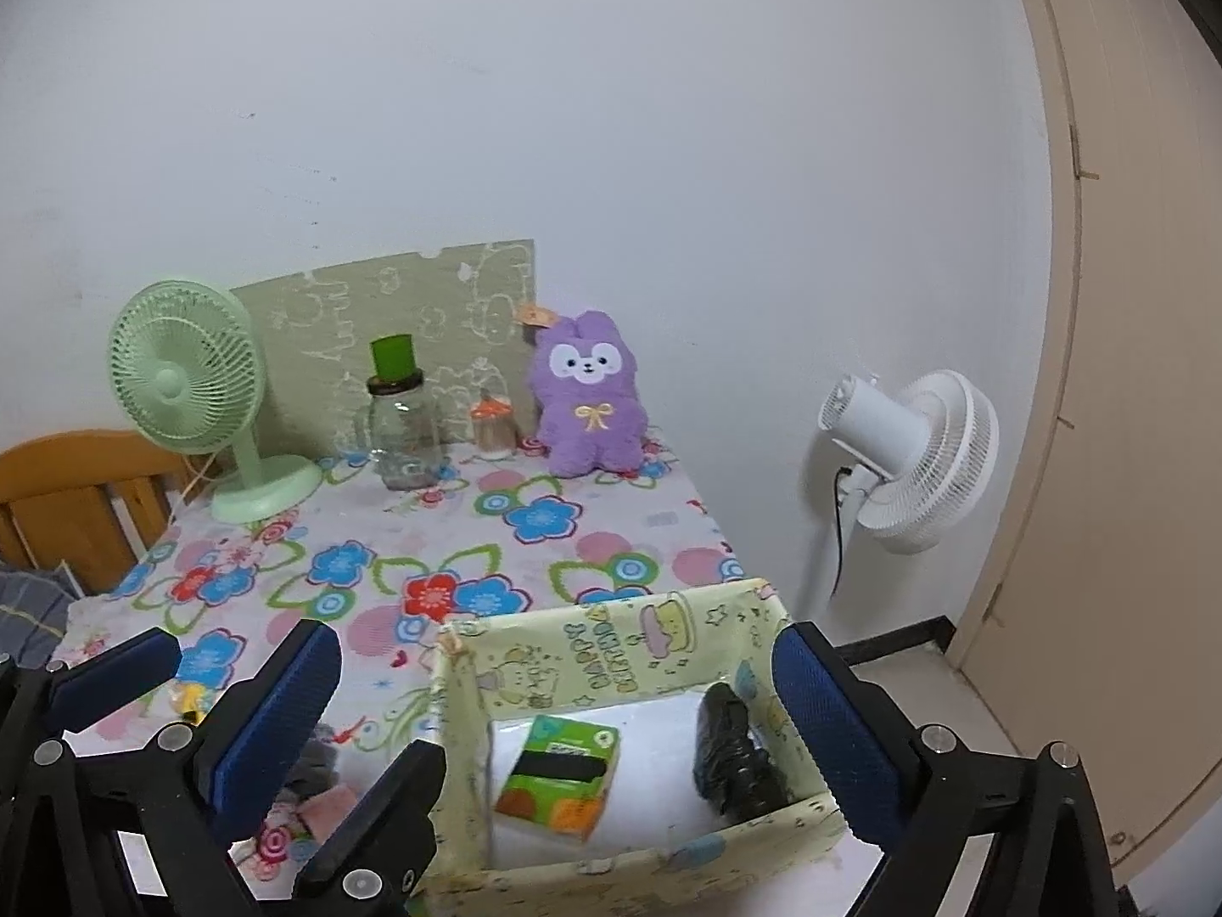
**If the rule is 'grab the purple plush bunny unless it is farther from the camera than the green tissue pack', should the purple plush bunny be grabbed?**
no

**With two side-by-side cameras at this spot, which would have the smaller pixel offset between views: the green tissue pack or the purple plush bunny?**
the purple plush bunny

**Taking the top-left corner as the origin, which would have the minimum y pixel coordinate, the purple plush bunny or the green tissue pack?**
the purple plush bunny

